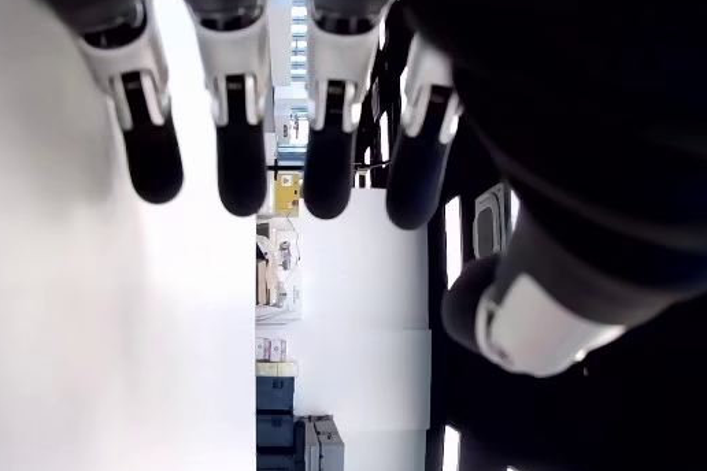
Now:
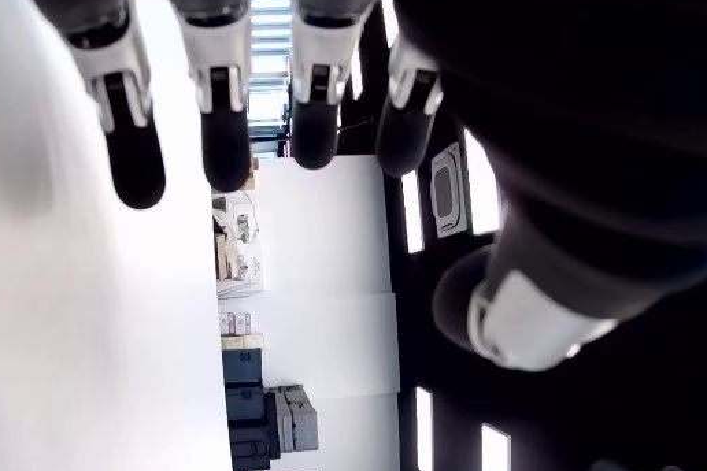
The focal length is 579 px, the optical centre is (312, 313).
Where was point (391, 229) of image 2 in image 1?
[432, 266]
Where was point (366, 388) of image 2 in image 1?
[396, 423]
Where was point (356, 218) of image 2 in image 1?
[398, 254]
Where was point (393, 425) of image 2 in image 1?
[420, 461]
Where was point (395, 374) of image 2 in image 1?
[426, 411]
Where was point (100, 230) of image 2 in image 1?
[156, 338]
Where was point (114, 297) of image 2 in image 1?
[165, 393]
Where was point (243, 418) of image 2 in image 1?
[271, 445]
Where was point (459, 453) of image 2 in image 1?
out of view
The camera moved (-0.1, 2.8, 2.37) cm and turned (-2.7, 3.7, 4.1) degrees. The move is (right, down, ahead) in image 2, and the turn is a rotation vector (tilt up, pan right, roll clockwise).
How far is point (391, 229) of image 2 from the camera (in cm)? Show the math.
In image 1: (432, 266)
Lens distortion: small
With the camera's turn undone = (432, 266) rotated by (2.7, -3.7, -4.1) degrees = (389, 232)
Parallax in y = 232 − 229 = 3 px, too small to triangulate
Estimated depth ≈ 465.7 cm
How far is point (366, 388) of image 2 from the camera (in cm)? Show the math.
In image 1: (396, 423)
Lens distortion: small
With the camera's turn undone = (396, 423) rotated by (2.7, -3.7, -4.1) degrees = (364, 389)
Parallax in x = 364 − 366 = -2 px, too small to triangulate
Estimated depth ≈ 474.6 cm
